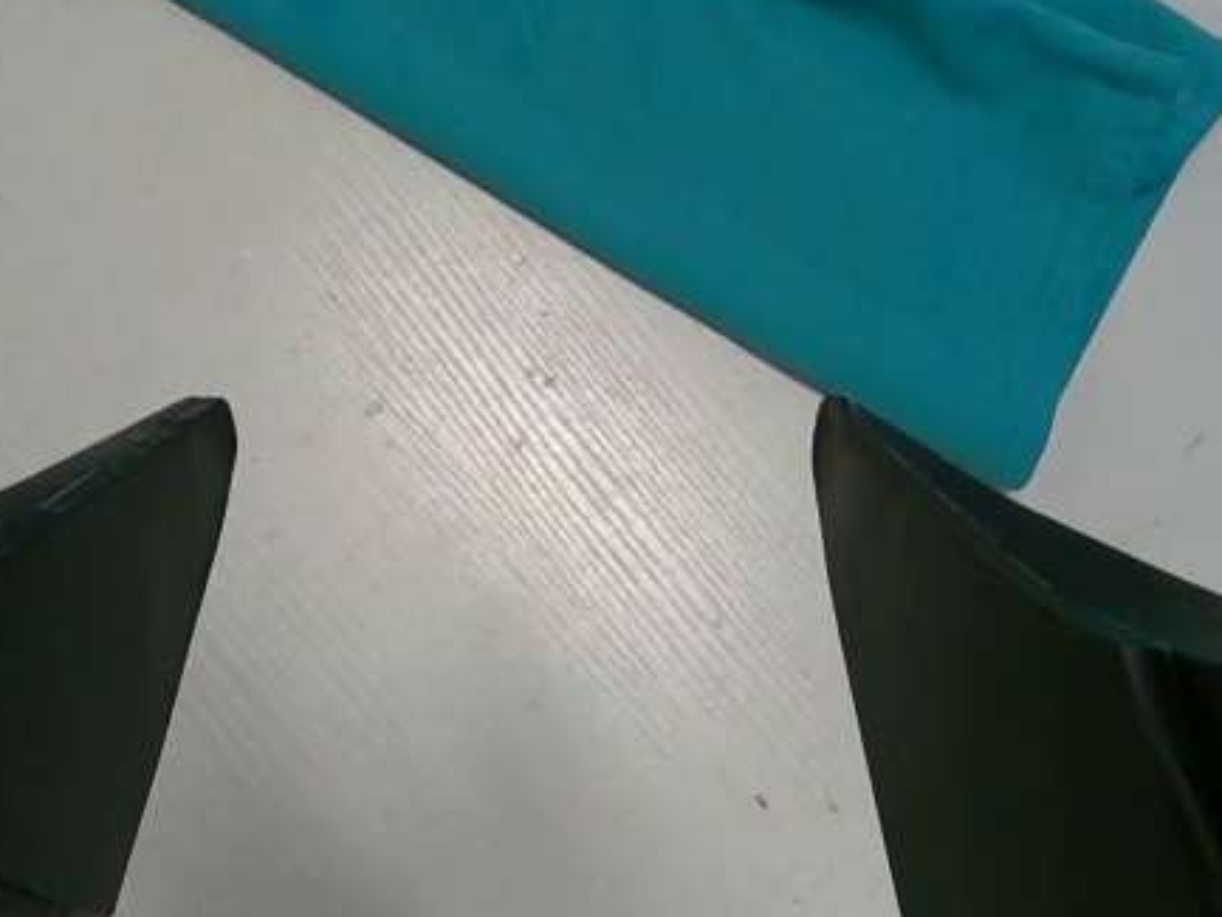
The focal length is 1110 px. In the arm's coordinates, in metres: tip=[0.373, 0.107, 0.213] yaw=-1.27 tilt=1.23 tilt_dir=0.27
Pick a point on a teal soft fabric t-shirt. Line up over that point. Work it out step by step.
Teal soft fabric t-shirt: at (721, 38)
Spot straight below the gripper: (489, 580)
Error right in the image ≈ 0.076 m
Error up in the image ≈ 0.188 m
Image right, in the arm's axes = (cos(yaw), sin(yaw)) = (cos(-1.27), sin(-1.27)) = (0.296, -0.955)
Image up, in the arm's axes = (-sin(yaw), cos(yaw)) = (0.955, 0.296)
Move = error right × image right + error up × image up = 0.076 × (0.296, -0.955) + 0.188 × (0.955, 0.296) = (0.202, -0.017) m
Target = tip + move = (0.373, 0.107) + (0.202, -0.017) = (0.575, 0.090) m
Length of the move = √(0.202² + (-0.017)²) = 0.203 m
Already lined up (within 0.02 m)? 0.203 ≥ 0.02, so no
